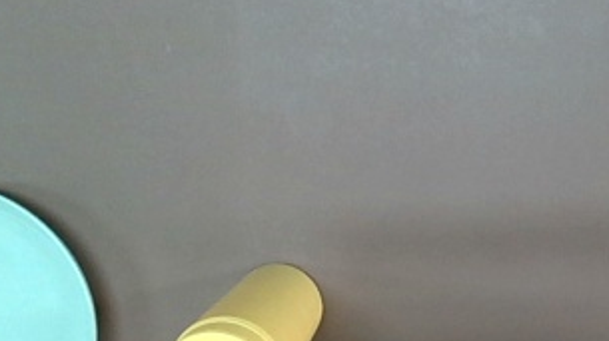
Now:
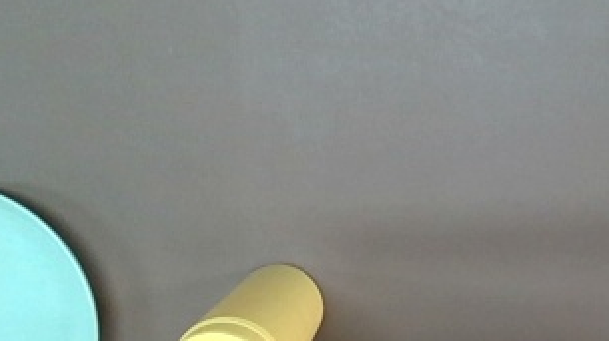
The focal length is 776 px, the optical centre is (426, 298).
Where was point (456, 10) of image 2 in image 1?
[454, 9]
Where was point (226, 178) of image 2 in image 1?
[224, 177]
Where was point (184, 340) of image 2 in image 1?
[182, 339]
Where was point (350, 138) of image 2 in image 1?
[348, 137]
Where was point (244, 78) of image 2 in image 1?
[242, 77]
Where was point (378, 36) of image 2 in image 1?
[376, 35]
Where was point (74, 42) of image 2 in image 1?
[72, 42]
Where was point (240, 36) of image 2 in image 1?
[238, 35]
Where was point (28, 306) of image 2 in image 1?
[27, 305]
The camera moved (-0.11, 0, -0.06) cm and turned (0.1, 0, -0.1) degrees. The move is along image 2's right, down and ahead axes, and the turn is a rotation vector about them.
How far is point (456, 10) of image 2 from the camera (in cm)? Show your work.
Same point in image 1: (454, 9)
Lens distortion: small
Without the rotation = (454, 9) rotated by (-0.1, 0, 0.1) degrees = (454, 11)
Parallax in x = 454 - 456 = -2 px, too small to triangulate
Depth ≈ 50.3 cm
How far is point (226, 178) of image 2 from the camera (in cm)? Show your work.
Same point in image 1: (224, 177)
Lens distortion: small
Without the rotation = (224, 177) rotated by (-0.1, 0, 0.1) degrees = (224, 178)
Parallax in x = 224 - 226 = -2 px, too small to triangulate
Depth ≈ 53.8 cm
